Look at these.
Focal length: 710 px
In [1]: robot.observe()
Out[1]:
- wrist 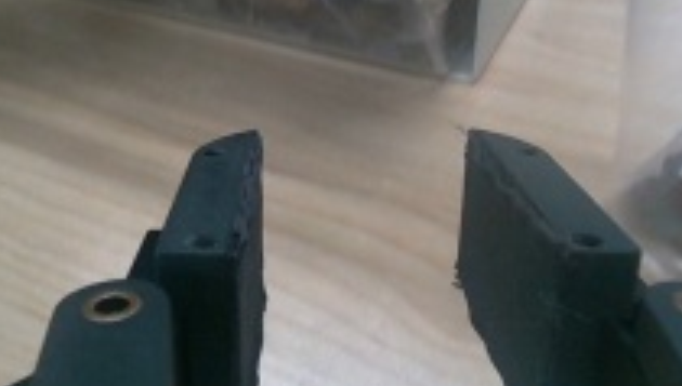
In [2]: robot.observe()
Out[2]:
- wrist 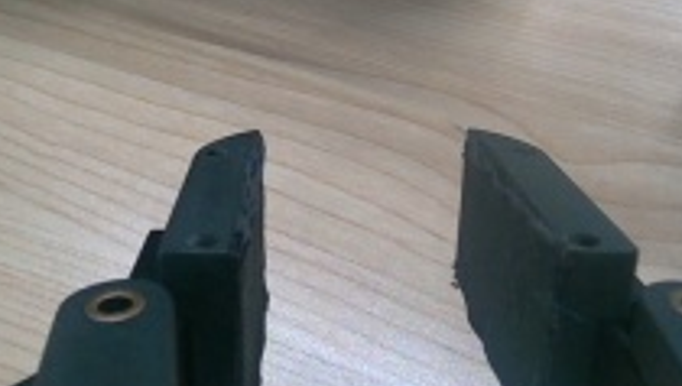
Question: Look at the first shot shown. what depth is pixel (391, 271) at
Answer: 20.5 cm

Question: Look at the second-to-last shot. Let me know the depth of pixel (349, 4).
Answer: 22.8 cm

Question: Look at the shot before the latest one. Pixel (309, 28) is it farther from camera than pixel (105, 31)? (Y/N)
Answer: N

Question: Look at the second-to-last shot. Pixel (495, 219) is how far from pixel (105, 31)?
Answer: 26.2 cm

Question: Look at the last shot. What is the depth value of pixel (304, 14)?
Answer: 23.3 cm

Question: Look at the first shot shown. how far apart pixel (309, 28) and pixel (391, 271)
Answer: 10.1 cm

